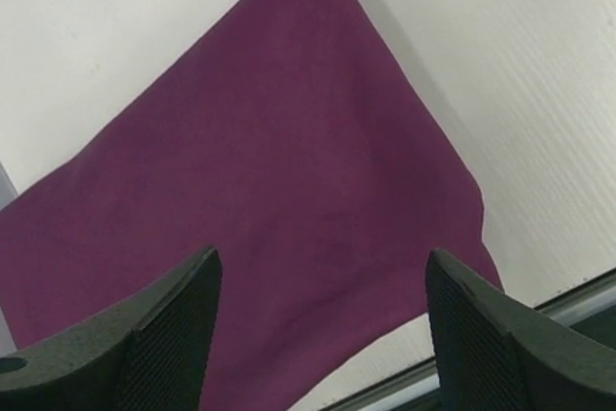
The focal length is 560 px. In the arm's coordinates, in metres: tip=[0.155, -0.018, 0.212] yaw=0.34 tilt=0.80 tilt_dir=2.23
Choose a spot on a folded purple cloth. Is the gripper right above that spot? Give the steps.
Folded purple cloth: pixel (245, 187)
Spot straight below the gripper: (423, 178)
Error right in the picture ≈ -0.120 m
Error up in the picture ≈ -0.012 m
Picture right, in the arm's axes = (cos(yaw), sin(yaw)) = (cos(0.34), sin(0.34)) = (0.943, 0.333)
Picture up, in the arm's axes = (-sin(yaw), cos(yaw)) = (-0.333, 0.943)
Move = error right * picture right + error up * picture up = -0.120 * (0.943, 0.333) + (-0.012) * (-0.333, 0.943) = (-0.109, -0.051) m
Target = tip + move = (0.155, -0.018) + (-0.109, -0.051) = (0.046, -0.069) m
Distance to move = sqrt((-0.109)^2 + (-0.051)^2) = 0.120 m
Lined up (within 0.02 m)? 0.120 >= 0.02, so no
